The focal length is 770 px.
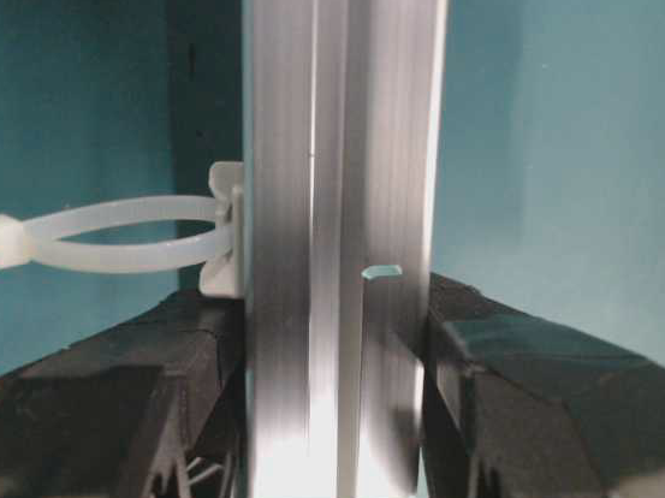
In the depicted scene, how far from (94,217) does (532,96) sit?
9.6 centimetres

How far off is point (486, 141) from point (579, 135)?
21 mm

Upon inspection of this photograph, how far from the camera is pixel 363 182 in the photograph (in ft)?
0.390

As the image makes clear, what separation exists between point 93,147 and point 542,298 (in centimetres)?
11.0

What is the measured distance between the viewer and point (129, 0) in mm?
161

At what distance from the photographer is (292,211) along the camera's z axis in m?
0.119

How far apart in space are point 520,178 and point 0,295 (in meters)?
0.124

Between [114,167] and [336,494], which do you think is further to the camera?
[114,167]

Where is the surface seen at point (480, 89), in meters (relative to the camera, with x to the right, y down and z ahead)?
(0.033, -0.035, 0.168)

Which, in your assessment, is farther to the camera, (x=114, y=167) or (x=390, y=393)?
(x=114, y=167)

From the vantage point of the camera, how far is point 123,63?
0.165 m

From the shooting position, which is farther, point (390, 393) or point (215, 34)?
point (215, 34)

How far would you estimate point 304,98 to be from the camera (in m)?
0.116

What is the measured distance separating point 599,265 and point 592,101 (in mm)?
38

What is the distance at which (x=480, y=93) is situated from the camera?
16.8cm

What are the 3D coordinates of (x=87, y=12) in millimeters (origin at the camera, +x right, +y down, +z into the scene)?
(-52, -50, 162)

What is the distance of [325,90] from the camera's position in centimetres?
11.6

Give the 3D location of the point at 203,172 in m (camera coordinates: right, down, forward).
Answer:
(-0.029, -0.017, 0.172)

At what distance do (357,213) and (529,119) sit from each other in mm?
68

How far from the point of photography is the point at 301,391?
4.91 inches

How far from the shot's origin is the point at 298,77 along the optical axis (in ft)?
0.379
